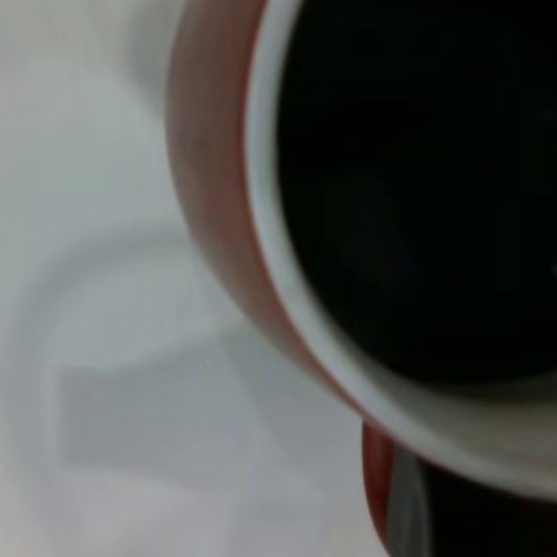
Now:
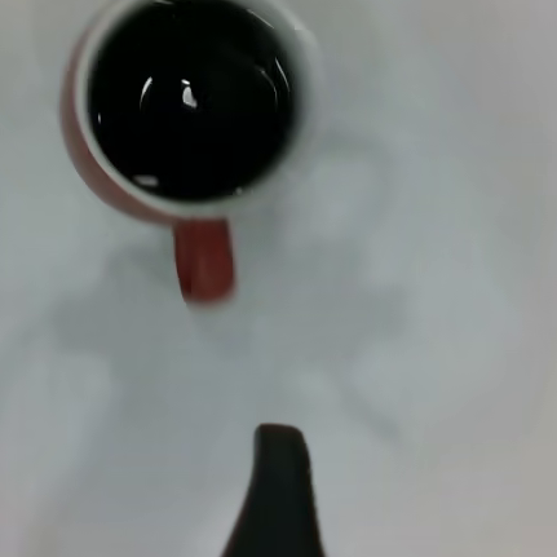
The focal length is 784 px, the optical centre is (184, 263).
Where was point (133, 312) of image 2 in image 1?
[152, 299]
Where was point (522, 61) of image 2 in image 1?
out of view
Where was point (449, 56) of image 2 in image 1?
out of view
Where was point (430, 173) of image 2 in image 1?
out of view
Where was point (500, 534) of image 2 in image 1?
out of view
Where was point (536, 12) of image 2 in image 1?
out of view
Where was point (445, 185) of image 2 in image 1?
out of view
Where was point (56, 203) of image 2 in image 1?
[59, 40]
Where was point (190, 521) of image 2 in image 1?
out of view
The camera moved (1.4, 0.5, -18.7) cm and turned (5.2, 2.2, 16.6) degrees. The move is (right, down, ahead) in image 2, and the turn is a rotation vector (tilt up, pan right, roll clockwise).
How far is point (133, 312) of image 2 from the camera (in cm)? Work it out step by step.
In image 1: (152, 299)
Lens distortion: small
Without the rotation = (152, 299) rotated by (-5.2, -2.2, -16.6) degrees = (144, 382)
Shift in y = 382 - 312 = 70 px
Pixels from centre = 382 - 263 = 119 px
Depth = (focal length · move down - pixels from centre · move ahead) / shift = (784 · 0.5 - 119 · (-18.7)) / 70 = (392 - (-2225.3)) / 70 = 2617.3 / 70 = 37.4 cm
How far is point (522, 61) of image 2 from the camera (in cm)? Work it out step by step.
In image 1: out of view, so can't triangulate
Depth by eye ≈ 38.3 cm
